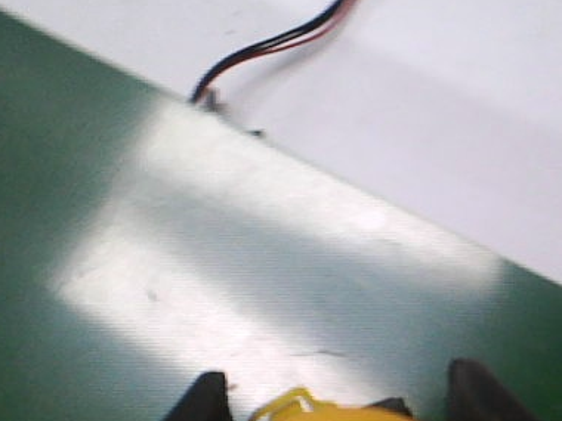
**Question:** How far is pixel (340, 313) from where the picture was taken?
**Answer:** 18.7 cm.

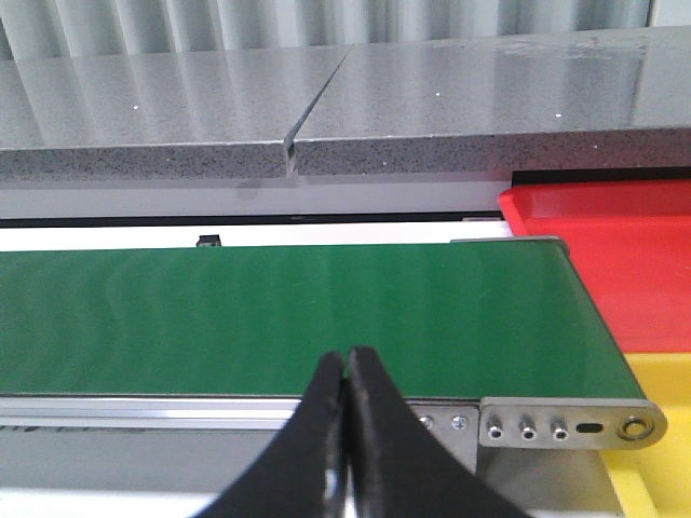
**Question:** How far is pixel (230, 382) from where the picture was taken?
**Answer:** 26.8 cm.

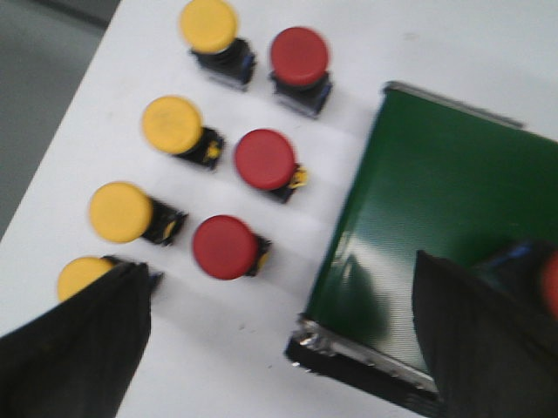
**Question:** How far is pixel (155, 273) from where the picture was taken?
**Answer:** 31.0 cm.

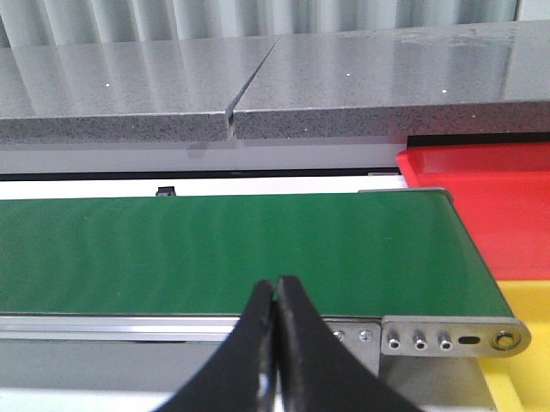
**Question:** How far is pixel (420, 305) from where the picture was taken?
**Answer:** 25.2 cm.

